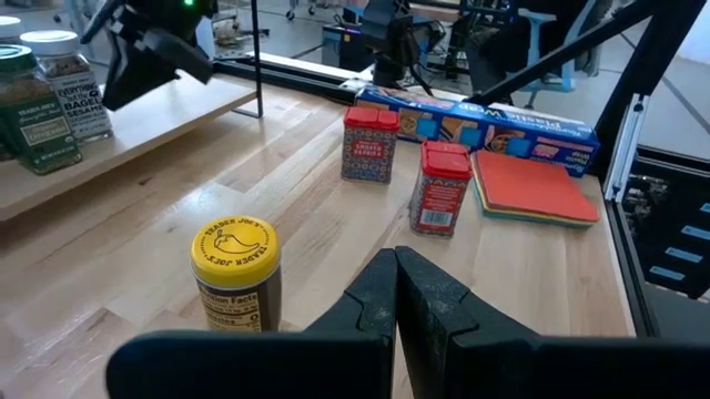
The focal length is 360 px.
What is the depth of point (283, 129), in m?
0.566
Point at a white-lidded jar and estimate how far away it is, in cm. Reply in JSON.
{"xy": [64, 65], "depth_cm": 35.7}
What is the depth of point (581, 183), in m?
0.514
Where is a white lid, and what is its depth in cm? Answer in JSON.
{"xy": [48, 42], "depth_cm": 34.4}
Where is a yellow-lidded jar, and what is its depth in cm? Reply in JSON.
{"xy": [235, 253], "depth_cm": 19.8}
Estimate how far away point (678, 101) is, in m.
3.107
